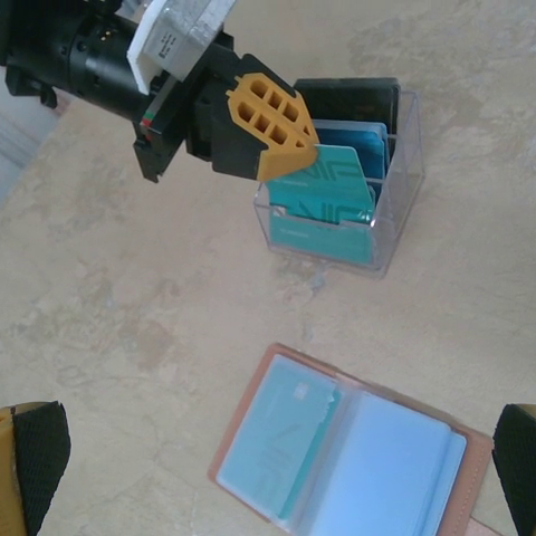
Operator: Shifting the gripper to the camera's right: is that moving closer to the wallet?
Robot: yes
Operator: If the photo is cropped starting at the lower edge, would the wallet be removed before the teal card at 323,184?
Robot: yes
